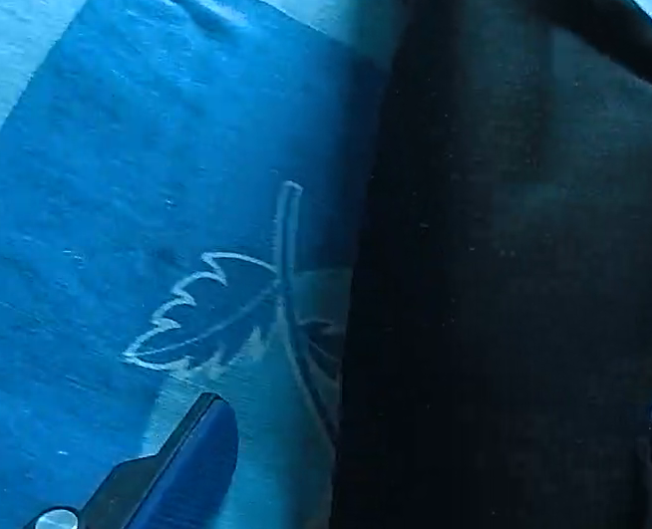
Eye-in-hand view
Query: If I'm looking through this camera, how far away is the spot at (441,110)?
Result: That's 13.7cm.
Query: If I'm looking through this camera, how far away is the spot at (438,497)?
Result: That's 10.8cm.
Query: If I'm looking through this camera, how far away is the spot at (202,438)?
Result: That's 10.4cm.
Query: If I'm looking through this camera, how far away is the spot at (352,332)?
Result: That's 12.5cm.
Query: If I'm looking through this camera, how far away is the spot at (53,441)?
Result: That's 10.4cm.
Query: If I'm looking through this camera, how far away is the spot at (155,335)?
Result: That's 12.1cm.
